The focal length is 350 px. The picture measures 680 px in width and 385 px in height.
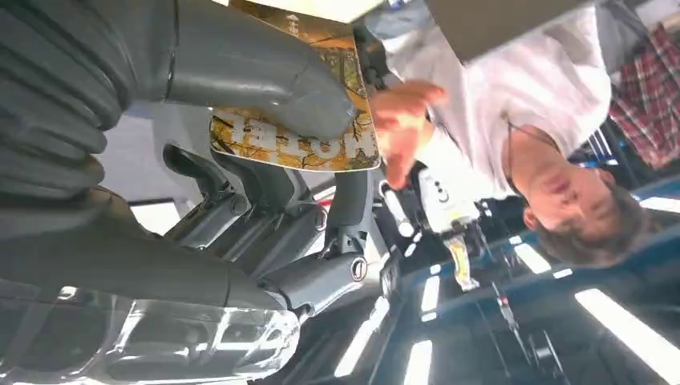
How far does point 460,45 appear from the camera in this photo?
25.8cm

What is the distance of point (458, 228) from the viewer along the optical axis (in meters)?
2.081

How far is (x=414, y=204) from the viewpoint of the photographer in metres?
2.272
